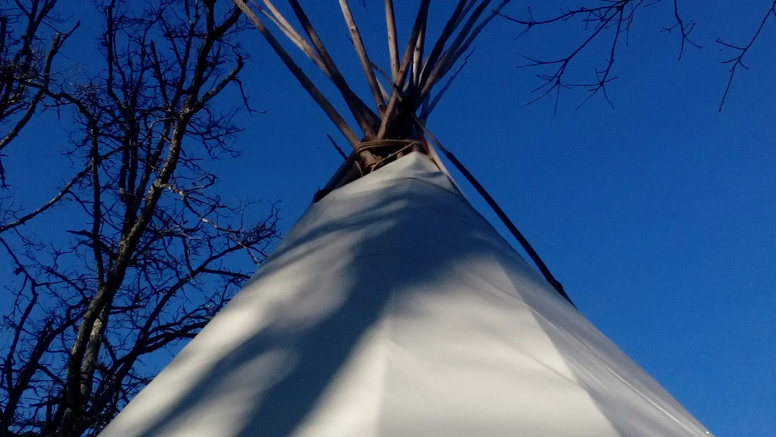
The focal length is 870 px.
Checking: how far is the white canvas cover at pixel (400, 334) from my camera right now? ~4.37 m.
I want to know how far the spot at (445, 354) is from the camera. ~4.24 m.
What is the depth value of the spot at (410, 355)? ~4.22 m.
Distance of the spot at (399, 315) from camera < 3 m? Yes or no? No.
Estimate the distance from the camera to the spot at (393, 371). ~4.13 m.
